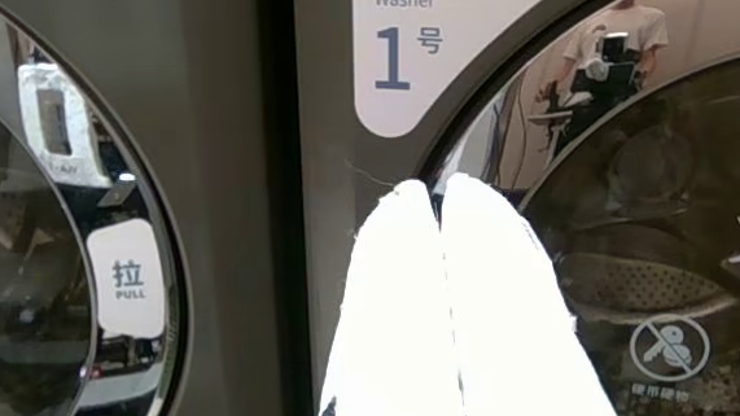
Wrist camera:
Looking at this photo, what's the depth of pixel [328, 300], in cm? A rough figure will do. Spell it out.
sixty-four centimetres
Could you tell me how far apart pixel [473, 60] and pixel [328, 300] really are, in cm? A rough figure will do. Spell it out.
twenty-two centimetres
Is pixel [608, 134] less than 30 centimetres away from where the picture was taken?
no
i need the depth for pixel [620, 23]
Give it in cm. A rough figure will do. Spell it out.
fifty-one centimetres
Q: distance between pixel [259, 307] and pixel [311, 161], in cm? A rough figure will do. Spell it out.
fifteen centimetres
Which sits in front relative to the camera, pixel [259, 307] or pixel [717, 351]?
pixel [717, 351]
